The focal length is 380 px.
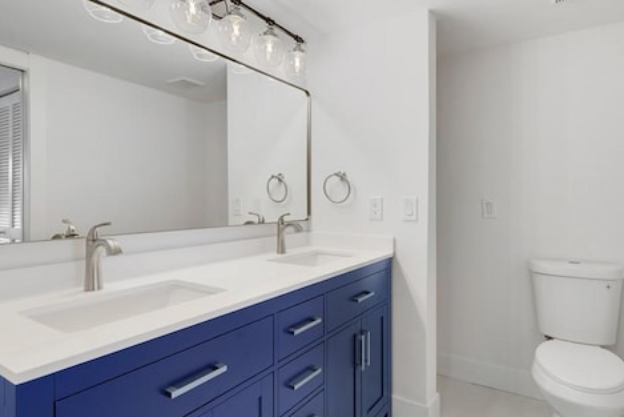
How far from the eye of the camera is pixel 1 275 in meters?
1.20

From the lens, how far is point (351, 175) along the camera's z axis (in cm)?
209

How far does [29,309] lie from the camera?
3.64 ft

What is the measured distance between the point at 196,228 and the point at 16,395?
1.08 m

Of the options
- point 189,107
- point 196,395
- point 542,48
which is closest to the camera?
point 196,395

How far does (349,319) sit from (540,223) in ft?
4.39

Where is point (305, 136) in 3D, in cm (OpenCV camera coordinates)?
(-3, -43, 225)

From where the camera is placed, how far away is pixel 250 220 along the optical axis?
2.02 metres

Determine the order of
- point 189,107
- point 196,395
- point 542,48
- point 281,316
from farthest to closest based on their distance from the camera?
point 542,48, point 189,107, point 281,316, point 196,395

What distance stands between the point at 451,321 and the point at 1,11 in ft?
8.48

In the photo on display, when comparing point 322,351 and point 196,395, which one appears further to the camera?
point 322,351

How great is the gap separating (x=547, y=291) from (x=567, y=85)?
116cm

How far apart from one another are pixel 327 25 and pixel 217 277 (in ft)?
4.78

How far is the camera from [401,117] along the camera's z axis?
6.21 feet

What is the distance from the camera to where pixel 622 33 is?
1826 millimetres

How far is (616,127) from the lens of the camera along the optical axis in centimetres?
186

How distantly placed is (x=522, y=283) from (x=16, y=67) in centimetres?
251

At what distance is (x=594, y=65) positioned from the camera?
1912 millimetres

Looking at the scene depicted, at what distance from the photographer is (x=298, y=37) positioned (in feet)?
6.98

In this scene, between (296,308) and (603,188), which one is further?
(603,188)

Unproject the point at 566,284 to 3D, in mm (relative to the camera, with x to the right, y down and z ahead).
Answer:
(1334, 397, 1857)

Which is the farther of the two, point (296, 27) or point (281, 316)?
point (296, 27)

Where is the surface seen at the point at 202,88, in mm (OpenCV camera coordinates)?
(-486, -547, 1775)
